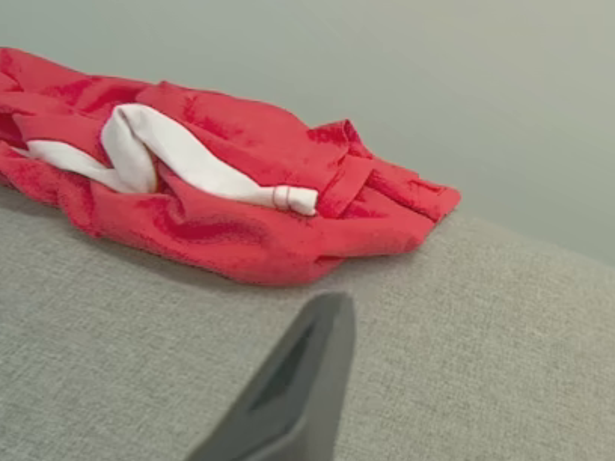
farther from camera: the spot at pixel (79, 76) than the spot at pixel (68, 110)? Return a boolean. True
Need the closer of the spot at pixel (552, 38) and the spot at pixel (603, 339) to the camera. The spot at pixel (603, 339).
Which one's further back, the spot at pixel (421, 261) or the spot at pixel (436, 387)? My answer is the spot at pixel (421, 261).
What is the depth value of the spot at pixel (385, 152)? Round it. Around 71 cm.
